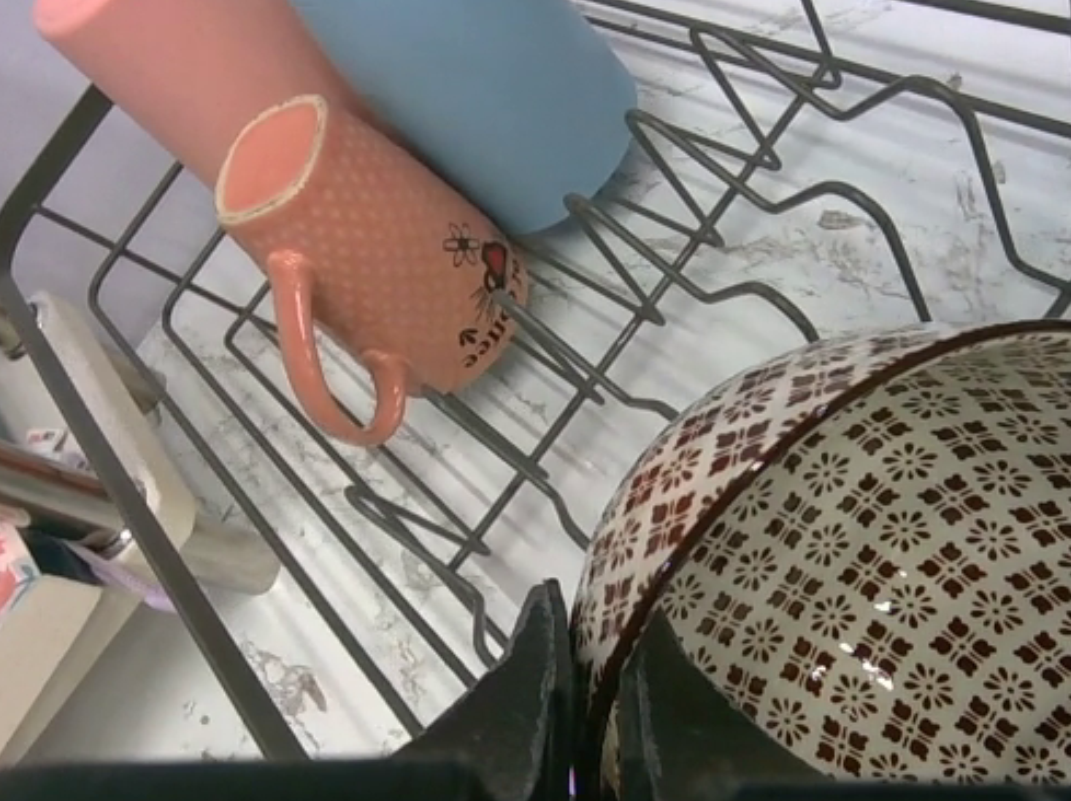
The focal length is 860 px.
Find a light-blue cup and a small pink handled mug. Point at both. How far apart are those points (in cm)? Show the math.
Light-blue cup: at (482, 64), depth ≈ 26.6 cm
Small pink handled mug: at (366, 244), depth ≈ 25.9 cm
Gap across the image ≈ 6.7 cm
Depth gap = 26.6 − 25.9 = 0.7 cm
Distance = √(gap across the image² + depth gap²) = √(6.7² + 0.7²) = 6.7 cm
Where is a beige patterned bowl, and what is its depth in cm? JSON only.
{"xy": [925, 541], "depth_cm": 16.9}
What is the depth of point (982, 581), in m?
0.167
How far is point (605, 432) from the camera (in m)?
0.296
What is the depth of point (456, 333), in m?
0.292
